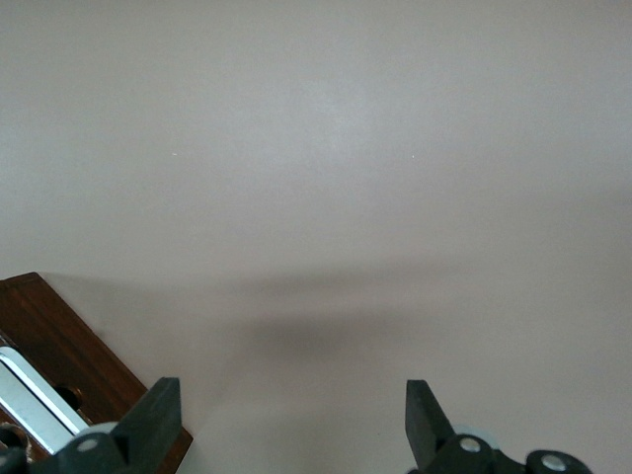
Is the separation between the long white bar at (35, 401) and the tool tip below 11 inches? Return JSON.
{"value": false}
